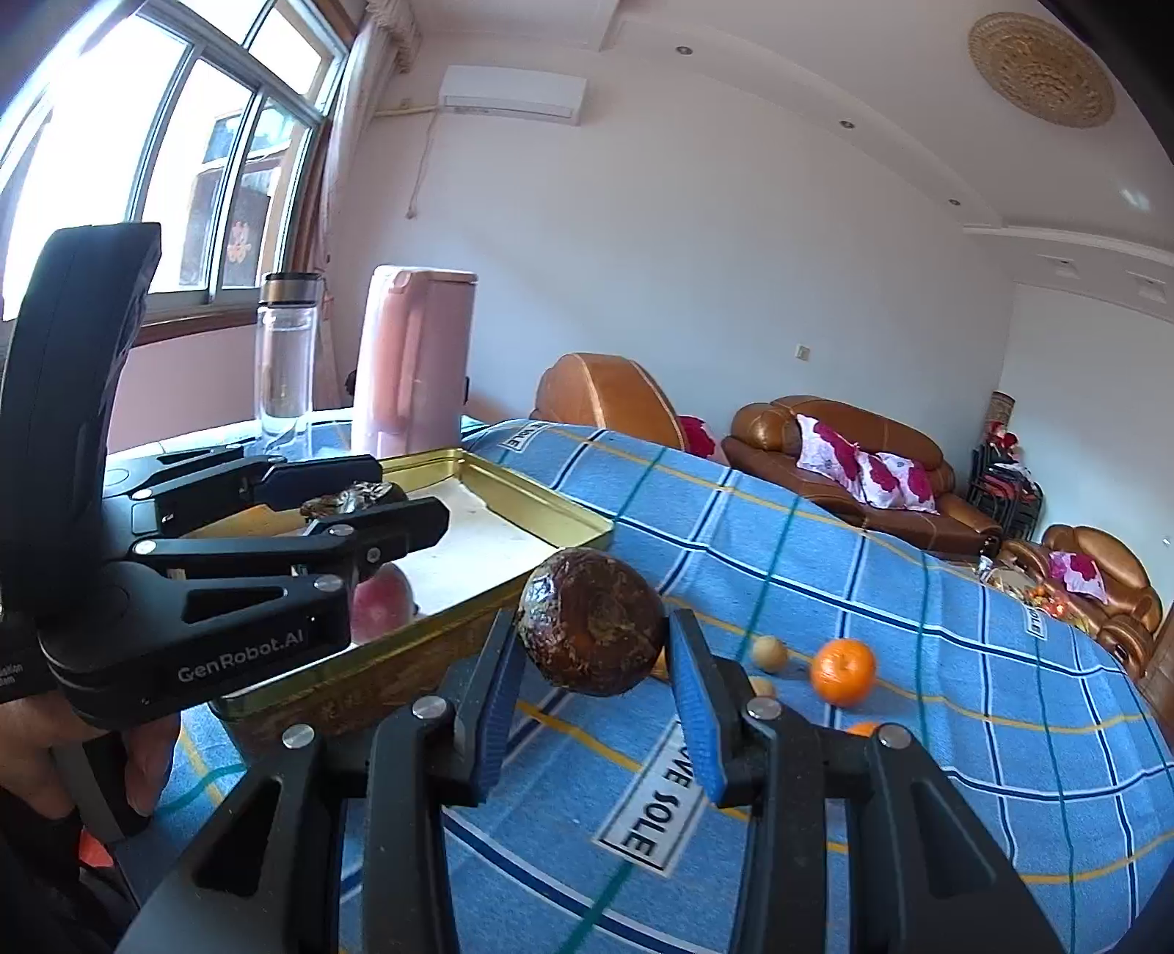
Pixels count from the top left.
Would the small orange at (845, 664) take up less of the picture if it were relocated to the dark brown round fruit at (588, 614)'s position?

no

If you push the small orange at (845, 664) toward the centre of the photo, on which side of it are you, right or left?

right

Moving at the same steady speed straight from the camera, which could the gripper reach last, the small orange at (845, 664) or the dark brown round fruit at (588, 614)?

the small orange

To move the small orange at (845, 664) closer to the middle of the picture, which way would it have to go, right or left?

left

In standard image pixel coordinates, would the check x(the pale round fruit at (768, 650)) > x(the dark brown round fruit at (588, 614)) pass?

yes

